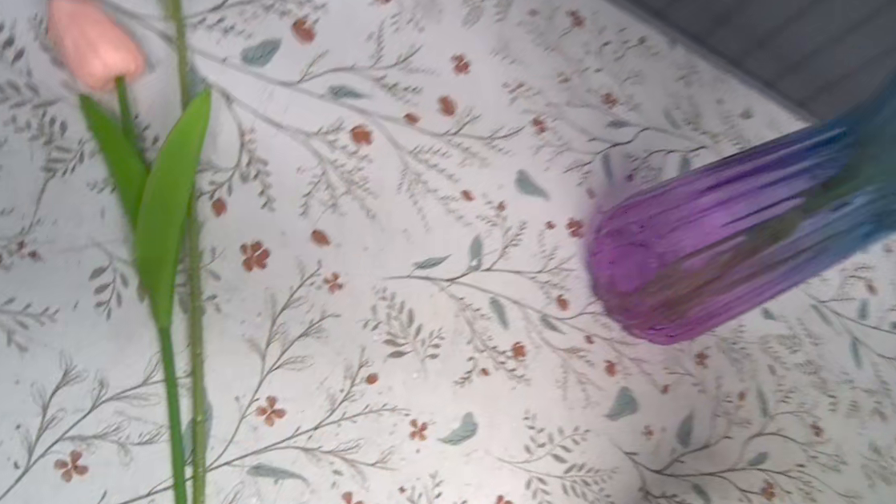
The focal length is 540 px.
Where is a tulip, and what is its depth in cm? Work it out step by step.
Position in the image: (100, 53)
Edges: (64, 64), (111, 18)
Apparent span = √((111 − 64)² + (64 − 18)²) = 66 px
Physical span ≈ 3.1 cm
Depth = focal length × physical span / apparent span = 540 × 3.1 / 66 = 25.4 cm
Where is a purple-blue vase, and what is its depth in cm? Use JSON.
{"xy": [709, 243], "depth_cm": 32.0}
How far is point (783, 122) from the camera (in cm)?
58.0
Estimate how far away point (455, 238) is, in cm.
35.5
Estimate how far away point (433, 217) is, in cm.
35.3
